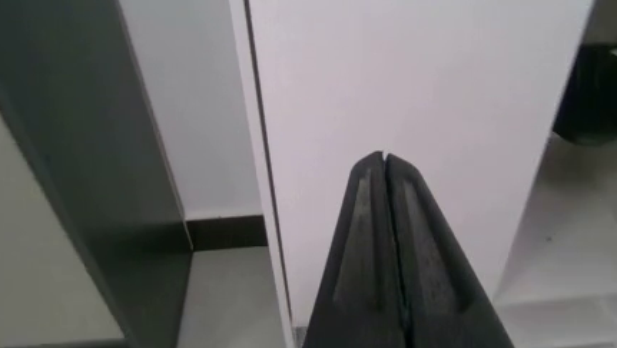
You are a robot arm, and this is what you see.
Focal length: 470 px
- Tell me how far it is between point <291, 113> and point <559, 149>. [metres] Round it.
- 0.57 metres
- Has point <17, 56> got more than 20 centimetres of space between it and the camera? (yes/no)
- Yes
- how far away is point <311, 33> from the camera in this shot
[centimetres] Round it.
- 35 centimetres
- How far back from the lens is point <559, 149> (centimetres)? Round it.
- 76 centimetres
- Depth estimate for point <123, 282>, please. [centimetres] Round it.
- 56 centimetres
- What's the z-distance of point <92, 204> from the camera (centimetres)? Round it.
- 50 centimetres
